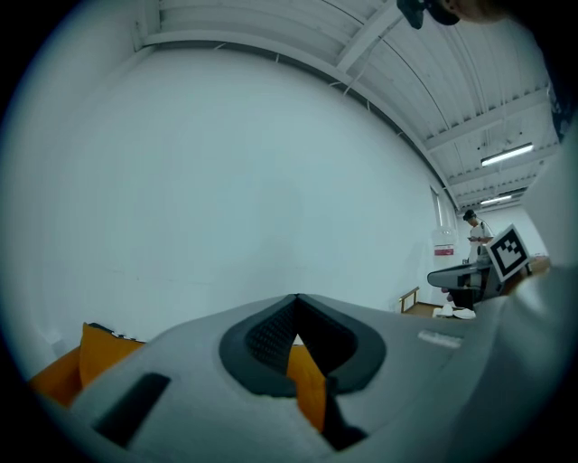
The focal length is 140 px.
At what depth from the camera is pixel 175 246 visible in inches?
16.64

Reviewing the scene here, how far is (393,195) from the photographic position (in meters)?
1.012

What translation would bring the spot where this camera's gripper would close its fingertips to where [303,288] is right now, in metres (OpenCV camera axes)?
(0.043, 0.224, 0.482)

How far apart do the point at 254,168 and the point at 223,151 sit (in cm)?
16.7

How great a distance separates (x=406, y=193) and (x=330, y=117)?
105.2 centimetres

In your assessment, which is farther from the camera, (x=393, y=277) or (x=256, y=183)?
(x=393, y=277)

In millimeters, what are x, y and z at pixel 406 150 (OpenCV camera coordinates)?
(1591, -1072, 1423)

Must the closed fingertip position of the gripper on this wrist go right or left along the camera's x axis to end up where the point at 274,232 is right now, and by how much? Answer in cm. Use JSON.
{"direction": "left", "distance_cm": 8.8}

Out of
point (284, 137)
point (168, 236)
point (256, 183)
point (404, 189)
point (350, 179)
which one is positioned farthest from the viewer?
point (404, 189)

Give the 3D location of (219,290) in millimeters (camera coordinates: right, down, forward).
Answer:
(-280, 245, 462)

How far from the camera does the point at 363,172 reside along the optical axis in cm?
88.7

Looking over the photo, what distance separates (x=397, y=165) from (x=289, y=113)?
123.0 cm

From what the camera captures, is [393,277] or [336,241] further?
[393,277]

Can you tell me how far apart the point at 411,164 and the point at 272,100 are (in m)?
1.857

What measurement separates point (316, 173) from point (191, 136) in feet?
2.170

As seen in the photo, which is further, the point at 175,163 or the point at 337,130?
the point at 337,130

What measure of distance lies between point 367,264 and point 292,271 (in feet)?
1.632

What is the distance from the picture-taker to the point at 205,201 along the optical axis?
19.23 inches

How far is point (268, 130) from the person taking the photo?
643mm

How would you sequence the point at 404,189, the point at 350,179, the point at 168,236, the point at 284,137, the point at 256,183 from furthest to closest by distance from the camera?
the point at 404,189
the point at 350,179
the point at 284,137
the point at 256,183
the point at 168,236

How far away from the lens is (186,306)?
401 mm

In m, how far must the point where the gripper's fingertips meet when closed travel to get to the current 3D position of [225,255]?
0.471

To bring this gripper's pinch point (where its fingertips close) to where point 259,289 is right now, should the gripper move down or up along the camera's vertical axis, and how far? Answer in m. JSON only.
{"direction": "down", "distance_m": 0.201}

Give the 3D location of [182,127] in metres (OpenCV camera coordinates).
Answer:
(-0.537, -0.490, 0.467)

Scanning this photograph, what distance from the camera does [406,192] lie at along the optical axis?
1.156m

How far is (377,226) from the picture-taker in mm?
858

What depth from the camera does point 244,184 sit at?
559 millimetres
